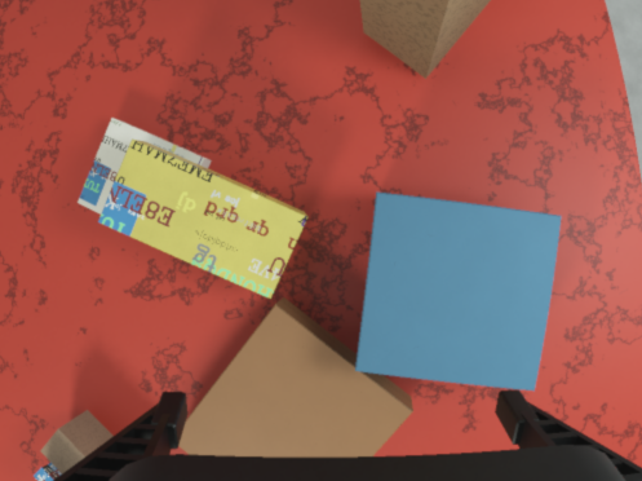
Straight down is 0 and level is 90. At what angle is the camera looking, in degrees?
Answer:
7
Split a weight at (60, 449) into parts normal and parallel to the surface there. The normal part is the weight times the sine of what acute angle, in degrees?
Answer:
90
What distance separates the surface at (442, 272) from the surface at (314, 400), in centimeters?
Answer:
13
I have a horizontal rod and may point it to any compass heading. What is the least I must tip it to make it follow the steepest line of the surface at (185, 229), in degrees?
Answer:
12
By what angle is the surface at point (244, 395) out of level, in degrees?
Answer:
0
